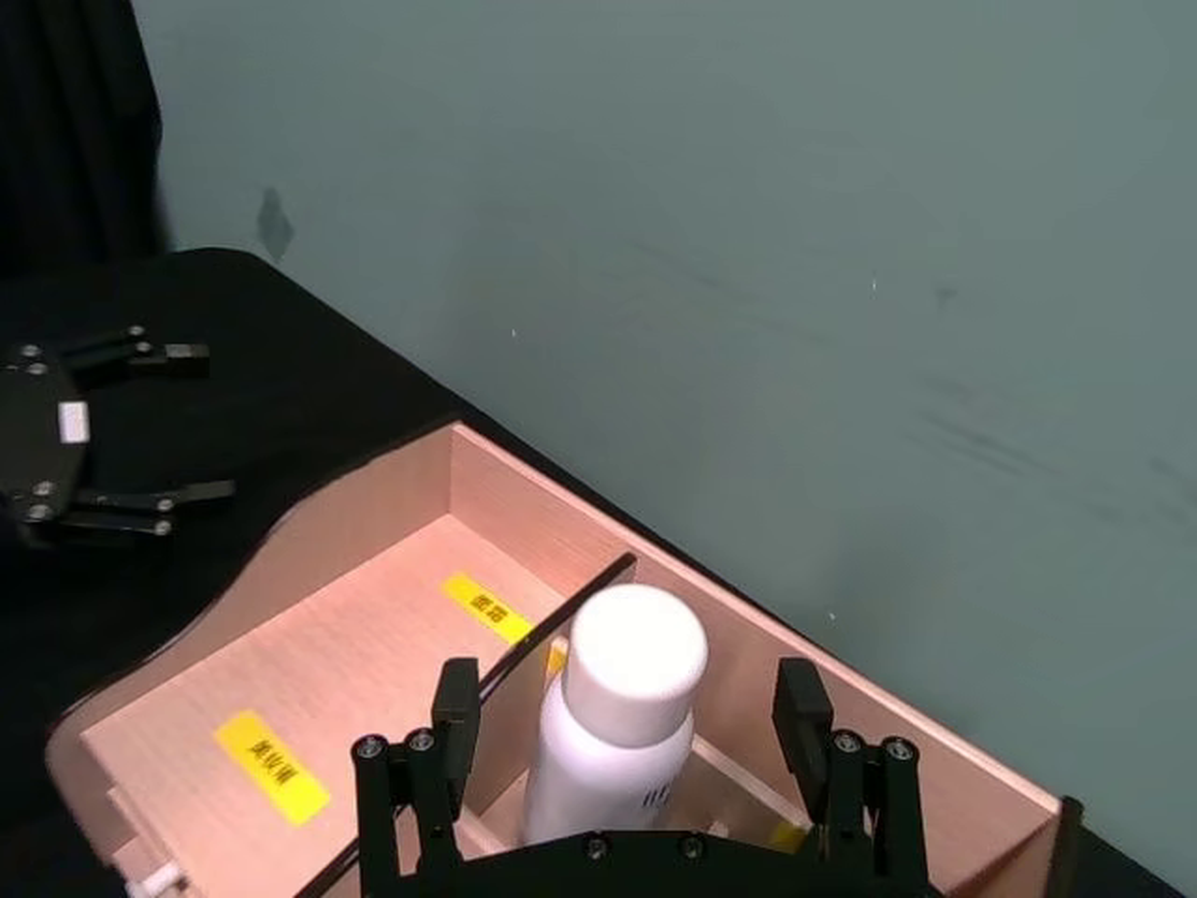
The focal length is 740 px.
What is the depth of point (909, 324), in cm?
35.3
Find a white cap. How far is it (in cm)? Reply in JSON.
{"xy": [638, 644], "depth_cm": 18.4}
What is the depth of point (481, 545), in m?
0.354
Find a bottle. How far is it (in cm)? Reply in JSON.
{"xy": [618, 719], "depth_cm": 18.1}
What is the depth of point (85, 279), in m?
0.681
